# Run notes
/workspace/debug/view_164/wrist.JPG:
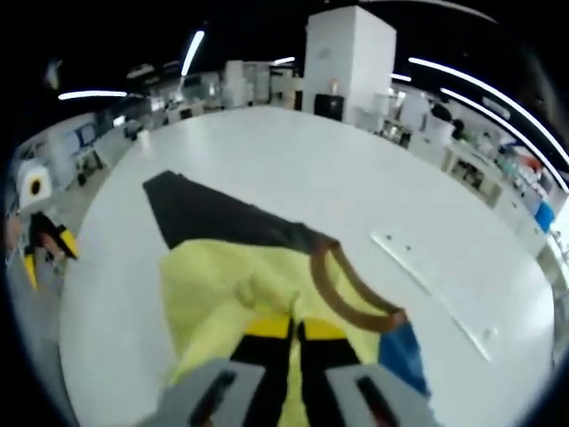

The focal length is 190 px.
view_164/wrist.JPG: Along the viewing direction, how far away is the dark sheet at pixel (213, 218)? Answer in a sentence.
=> The dark sheet at pixel (213, 218) lies at roughly 27.1 cm from the camera.
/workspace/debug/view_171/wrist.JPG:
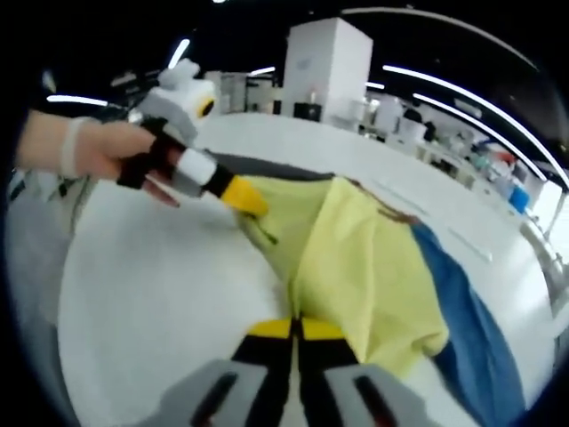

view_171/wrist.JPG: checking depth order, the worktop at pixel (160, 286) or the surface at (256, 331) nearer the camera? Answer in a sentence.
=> When the worktop at pixel (160, 286) and the surface at (256, 331) are compared by distance to the camera, the closer is the surface at (256, 331).
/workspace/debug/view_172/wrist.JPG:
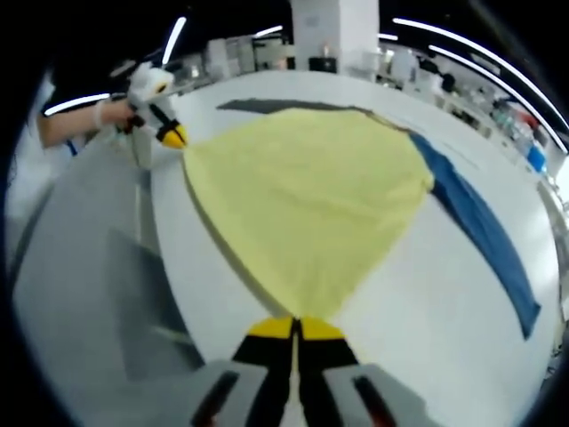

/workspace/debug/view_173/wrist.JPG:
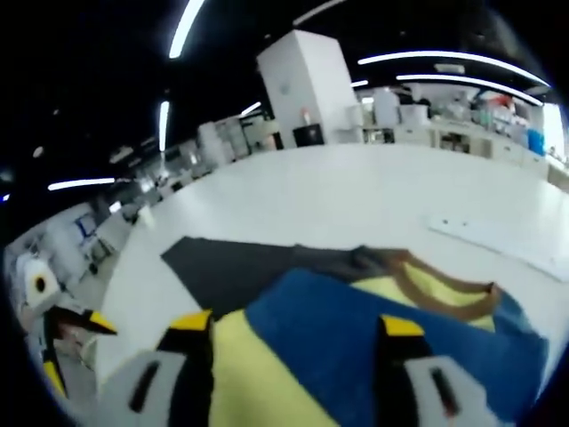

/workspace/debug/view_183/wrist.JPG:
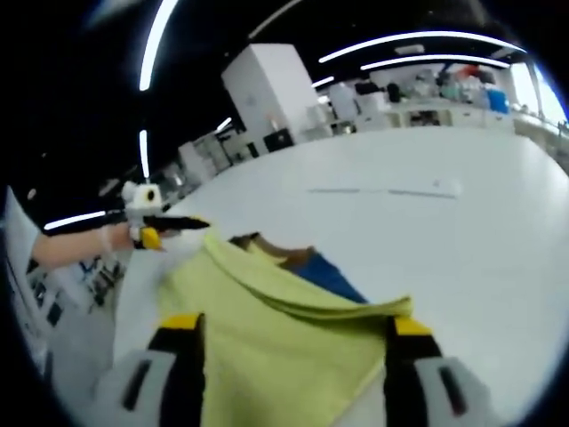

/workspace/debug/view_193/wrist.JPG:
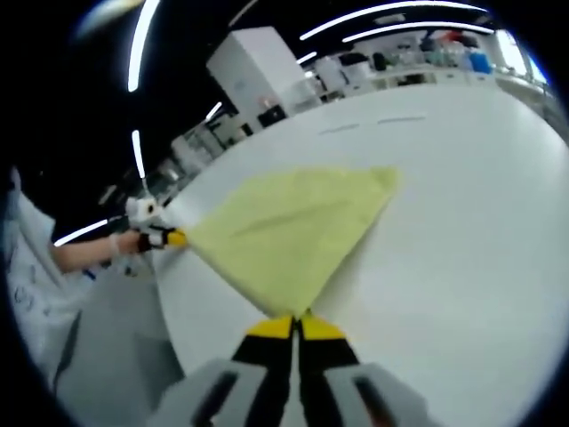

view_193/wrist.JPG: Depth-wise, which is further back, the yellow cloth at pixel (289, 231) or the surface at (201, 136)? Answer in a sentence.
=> Ranking the yellow cloth at pixel (289, 231) and the surface at (201, 136) by depth, the farther comes out as the surface at (201, 136).
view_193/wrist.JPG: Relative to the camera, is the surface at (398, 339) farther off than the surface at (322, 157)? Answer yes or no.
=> No.
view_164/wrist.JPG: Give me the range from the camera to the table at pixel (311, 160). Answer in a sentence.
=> The table at pixel (311, 160) is at a depth of 43.5 cm.
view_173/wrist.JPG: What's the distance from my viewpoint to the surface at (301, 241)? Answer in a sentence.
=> Looking through the camera, the surface at (301, 241) is about 27.7 cm away.
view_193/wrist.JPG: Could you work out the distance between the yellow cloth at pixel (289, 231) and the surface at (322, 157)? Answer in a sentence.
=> Measured point to point, the yellow cloth at pixel (289, 231) and the surface at (322, 157) are 20.9 cm apart.
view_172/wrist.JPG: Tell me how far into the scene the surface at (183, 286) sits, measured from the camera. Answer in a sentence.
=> The surface at (183, 286) appears at a camera distance of 14.7 cm.
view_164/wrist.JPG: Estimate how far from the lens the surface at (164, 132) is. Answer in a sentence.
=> Looking through the camera, the surface at (164, 132) is about 86.2 cm away.
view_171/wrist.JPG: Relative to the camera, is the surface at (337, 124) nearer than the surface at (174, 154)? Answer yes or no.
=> No.
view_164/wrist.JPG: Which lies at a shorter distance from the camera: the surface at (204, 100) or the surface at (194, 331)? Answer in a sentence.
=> Measured from the camera, the closer of the surface at (204, 100) and the surface at (194, 331) is the surface at (194, 331).
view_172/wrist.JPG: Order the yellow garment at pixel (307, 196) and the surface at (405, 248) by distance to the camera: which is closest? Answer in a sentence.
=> Of the yellow garment at pixel (307, 196) and the surface at (405, 248), nearest the camera position is the surface at (405, 248).
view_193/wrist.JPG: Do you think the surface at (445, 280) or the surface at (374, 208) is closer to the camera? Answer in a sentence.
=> The surface at (445, 280) and the surface at (374, 208) differ in depth, and the closer of them is the surface at (445, 280).
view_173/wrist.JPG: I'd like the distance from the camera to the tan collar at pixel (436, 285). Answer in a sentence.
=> The estimated depth of the tan collar at pixel (436, 285) from the camera is 14.1 cm.
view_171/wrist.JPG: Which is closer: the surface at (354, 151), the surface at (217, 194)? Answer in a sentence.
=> Between the surface at (354, 151) and the surface at (217, 194), the one more in the foreground is the surface at (217, 194).
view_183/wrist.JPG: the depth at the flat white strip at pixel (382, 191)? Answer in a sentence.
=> The flat white strip at pixel (382, 191) lies at roughly 28.4 cm from the camera.
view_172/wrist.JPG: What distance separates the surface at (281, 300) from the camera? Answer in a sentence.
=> The depth of the surface at (281, 300) is 13.9 cm.
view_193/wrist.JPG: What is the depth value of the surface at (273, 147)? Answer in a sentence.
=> The distance between the lens and the surface at (273, 147) is 64.1 cm.
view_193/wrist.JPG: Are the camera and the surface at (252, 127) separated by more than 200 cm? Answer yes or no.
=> Yes.
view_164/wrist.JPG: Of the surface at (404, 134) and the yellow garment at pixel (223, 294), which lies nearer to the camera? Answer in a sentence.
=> In the comparison between the surface at (404, 134) and the yellow garment at pixel (223, 294), the closer to the camera is the yellow garment at pixel (223, 294).
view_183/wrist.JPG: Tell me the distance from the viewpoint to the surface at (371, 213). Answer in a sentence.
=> From the lens, the surface at (371, 213) is about 24.9 cm away.
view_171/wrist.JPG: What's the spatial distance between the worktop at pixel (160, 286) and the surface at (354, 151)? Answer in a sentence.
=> Between the worktop at pixel (160, 286) and the surface at (354, 151), the distance is 61.9 cm.
